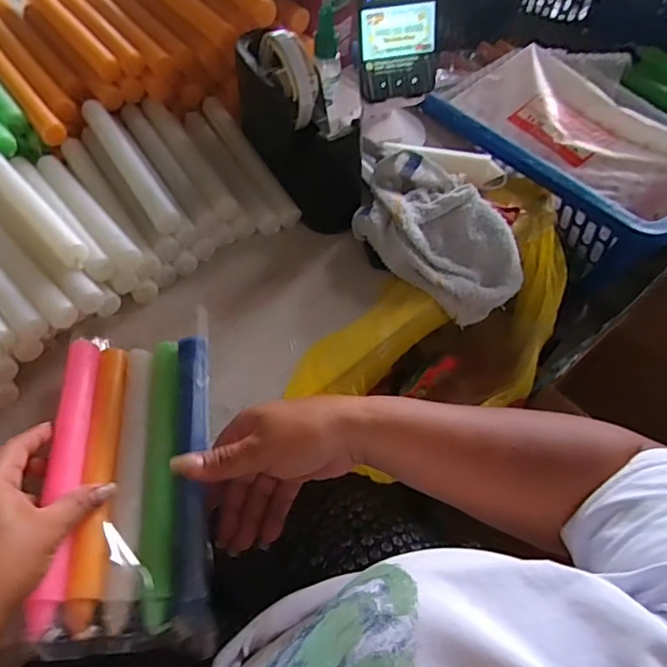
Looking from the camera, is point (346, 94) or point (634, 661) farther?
point (346, 94)

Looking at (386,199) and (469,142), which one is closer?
(386,199)

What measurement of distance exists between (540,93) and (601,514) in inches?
22.44

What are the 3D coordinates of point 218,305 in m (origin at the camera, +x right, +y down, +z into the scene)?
(-0.103, -0.024, 0.479)

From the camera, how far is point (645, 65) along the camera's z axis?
0.802m

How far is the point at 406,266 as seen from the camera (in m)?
0.490

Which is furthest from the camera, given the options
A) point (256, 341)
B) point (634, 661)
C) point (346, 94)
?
point (346, 94)

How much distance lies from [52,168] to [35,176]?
0.061 ft

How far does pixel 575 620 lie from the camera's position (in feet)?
0.717

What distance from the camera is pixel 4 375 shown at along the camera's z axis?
16.07 inches

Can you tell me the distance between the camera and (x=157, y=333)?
17.57 inches

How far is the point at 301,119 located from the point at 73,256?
23.2 cm

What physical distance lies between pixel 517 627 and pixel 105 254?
1.284ft

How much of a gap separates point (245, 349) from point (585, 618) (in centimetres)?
31.7

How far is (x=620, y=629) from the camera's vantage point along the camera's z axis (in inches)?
8.01

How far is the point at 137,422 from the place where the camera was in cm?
39.8

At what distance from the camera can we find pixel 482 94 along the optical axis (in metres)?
0.712

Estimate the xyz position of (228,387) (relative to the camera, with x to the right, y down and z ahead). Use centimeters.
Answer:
(-8.8, 4.6, 44.2)

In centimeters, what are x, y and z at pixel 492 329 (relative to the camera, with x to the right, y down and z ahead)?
(17.9, -0.3, 62.3)

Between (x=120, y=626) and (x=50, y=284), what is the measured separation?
26.1 centimetres

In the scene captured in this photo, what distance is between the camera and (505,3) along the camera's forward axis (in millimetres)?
938

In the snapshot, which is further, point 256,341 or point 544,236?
point 544,236

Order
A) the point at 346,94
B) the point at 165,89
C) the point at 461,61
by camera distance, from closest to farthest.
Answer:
the point at 165,89 → the point at 346,94 → the point at 461,61
